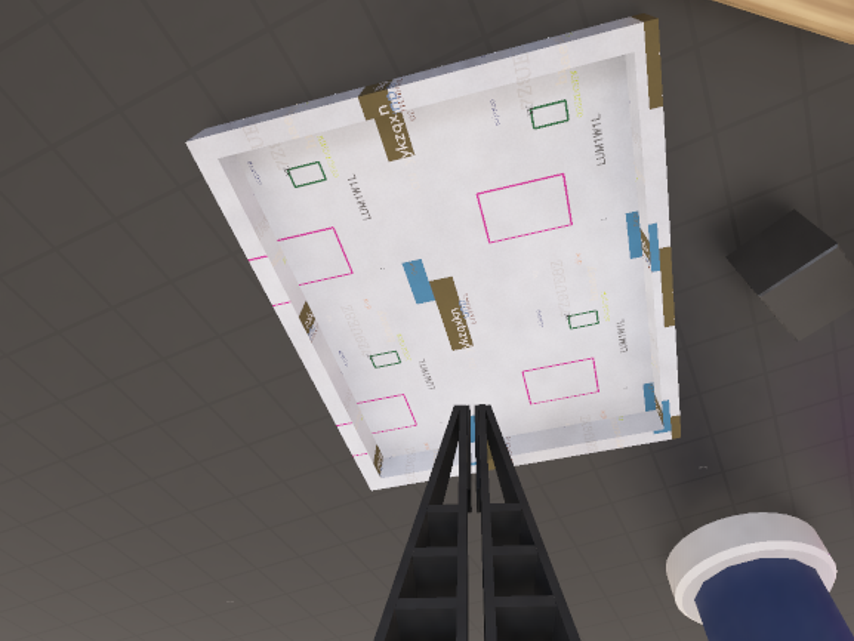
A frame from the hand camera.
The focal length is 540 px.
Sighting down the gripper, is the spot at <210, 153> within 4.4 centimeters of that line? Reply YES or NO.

NO.

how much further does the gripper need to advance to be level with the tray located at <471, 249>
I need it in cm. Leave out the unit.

9.2

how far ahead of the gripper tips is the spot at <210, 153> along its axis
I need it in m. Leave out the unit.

0.082

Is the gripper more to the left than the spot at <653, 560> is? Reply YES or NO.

YES.

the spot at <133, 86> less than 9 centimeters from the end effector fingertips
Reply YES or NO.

NO.

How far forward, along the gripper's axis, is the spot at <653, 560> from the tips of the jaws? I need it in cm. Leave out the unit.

9.0

